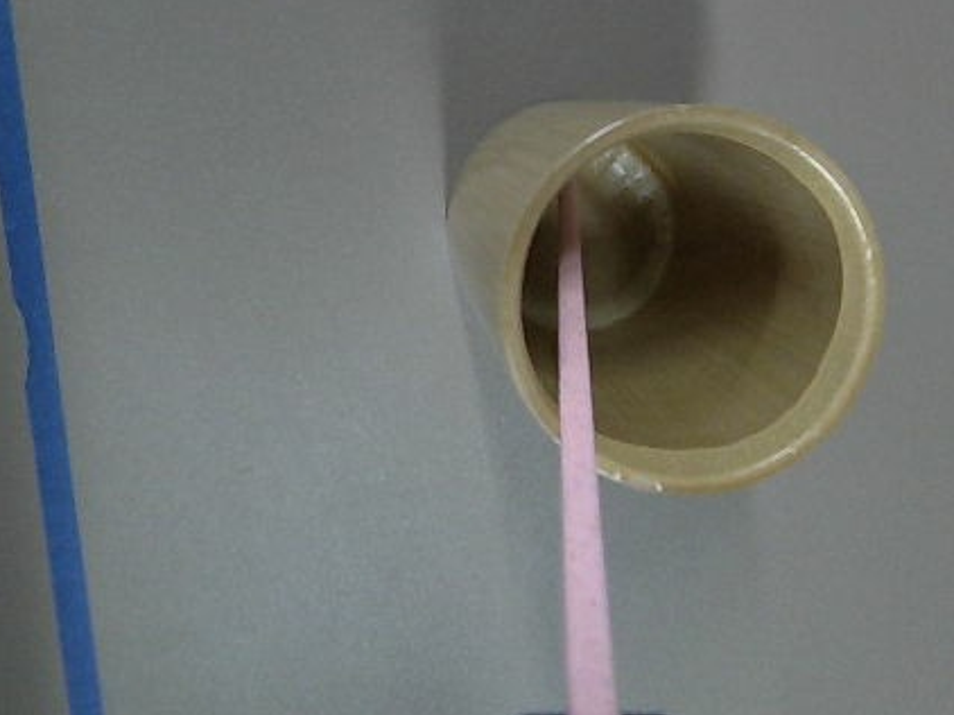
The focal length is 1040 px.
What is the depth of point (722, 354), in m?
0.27
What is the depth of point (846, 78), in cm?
34.7
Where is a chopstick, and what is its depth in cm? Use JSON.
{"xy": [582, 505], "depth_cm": 18.4}
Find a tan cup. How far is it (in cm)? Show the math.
Location: (774, 412)
Endpoints: (665, 105), (665, 492)
Span in the image = 492 − 105 = 387 px
Real span ≈ 7.9 cm
Distance from the camera = focal length × real span ÷ span in the image = 1040 × 7.9 ÷ 387 = 21.2 cm
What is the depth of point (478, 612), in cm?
34.6
